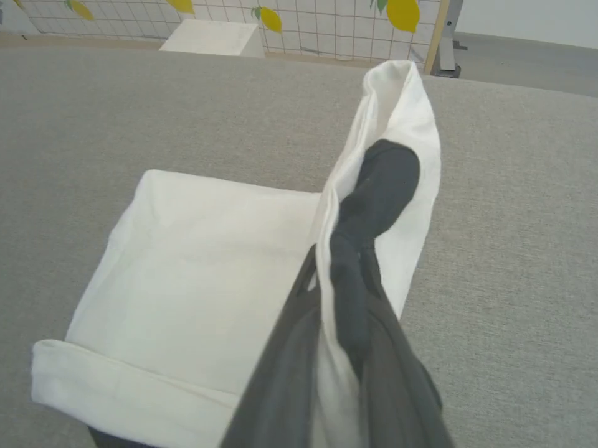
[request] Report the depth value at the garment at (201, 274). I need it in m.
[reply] 0.219 metres
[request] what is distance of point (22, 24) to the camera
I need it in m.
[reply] 0.966 metres
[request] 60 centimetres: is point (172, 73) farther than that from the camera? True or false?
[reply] false
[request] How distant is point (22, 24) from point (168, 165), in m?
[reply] 1.167 metres
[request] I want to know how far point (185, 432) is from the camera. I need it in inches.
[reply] 6.9 inches
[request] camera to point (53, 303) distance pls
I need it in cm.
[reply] 22.9 centimetres
